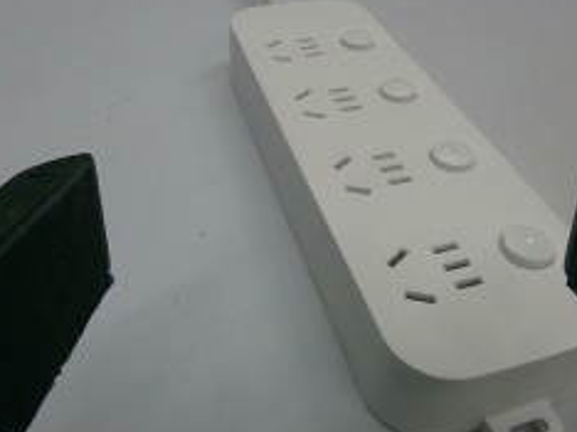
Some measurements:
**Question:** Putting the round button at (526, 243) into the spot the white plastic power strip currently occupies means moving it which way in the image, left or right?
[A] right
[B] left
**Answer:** [B]

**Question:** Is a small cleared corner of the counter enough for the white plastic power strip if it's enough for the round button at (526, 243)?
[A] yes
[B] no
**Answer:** [B]

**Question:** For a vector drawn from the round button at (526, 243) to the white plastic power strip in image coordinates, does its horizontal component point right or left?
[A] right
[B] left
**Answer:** [B]

